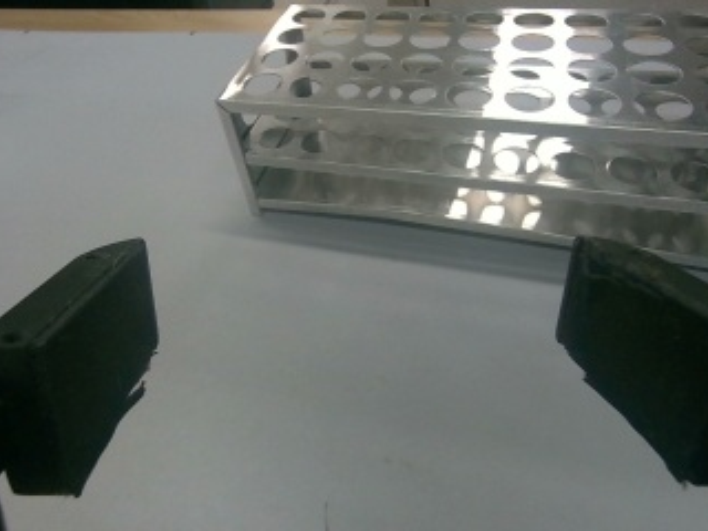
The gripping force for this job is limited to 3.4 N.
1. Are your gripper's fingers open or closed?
Open
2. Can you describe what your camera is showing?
A shiny metal rack with rows of round holes stands on a pale surface, with two dark gripper fingers in the foreground.
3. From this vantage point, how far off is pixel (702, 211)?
19.7 centimetres.
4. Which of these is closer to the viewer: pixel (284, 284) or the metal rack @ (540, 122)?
The metal rack @ (540, 122).
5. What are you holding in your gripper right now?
Nothing
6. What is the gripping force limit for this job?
3.4 N
